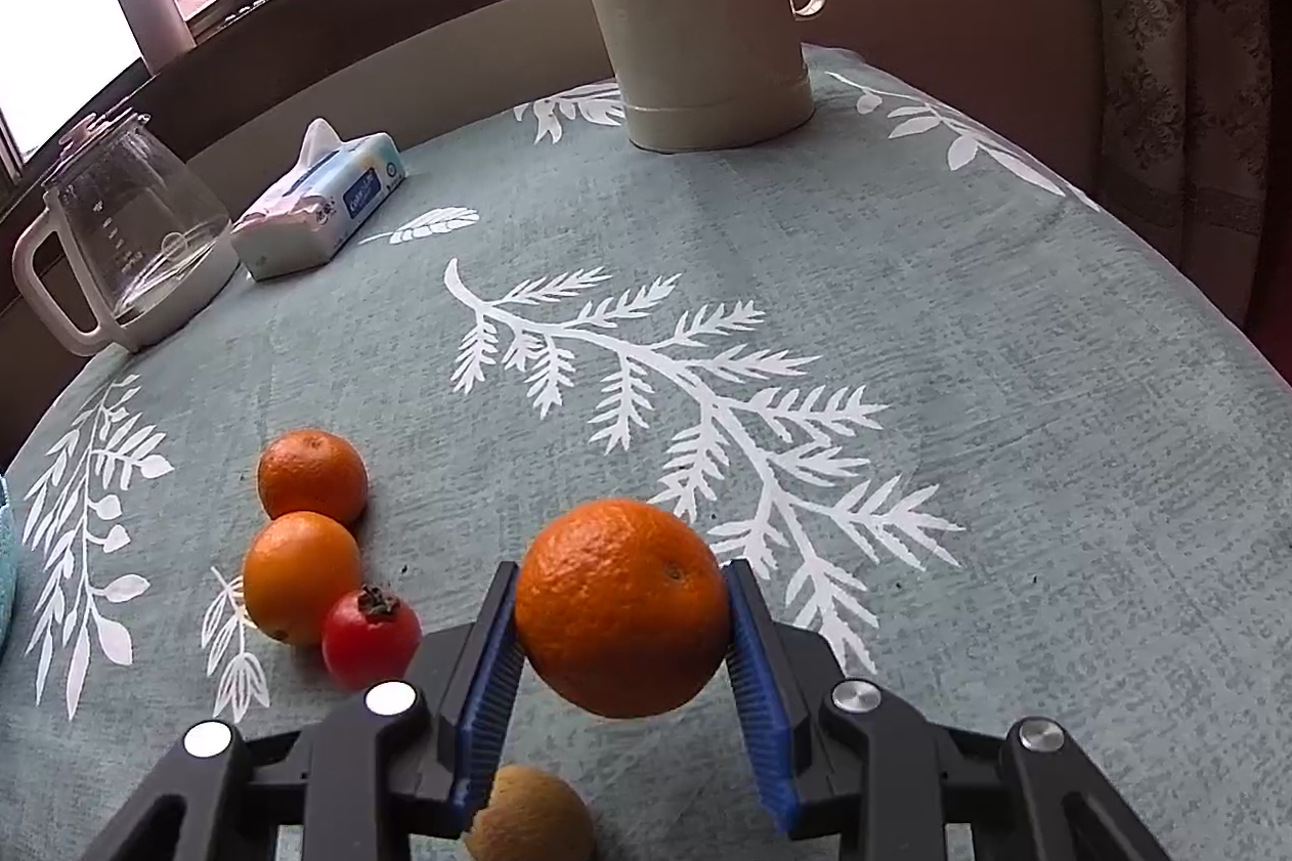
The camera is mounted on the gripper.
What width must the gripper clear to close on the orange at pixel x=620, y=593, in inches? 1.4
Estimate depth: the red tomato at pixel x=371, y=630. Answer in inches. 5.6
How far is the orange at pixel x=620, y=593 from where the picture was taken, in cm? 9.5
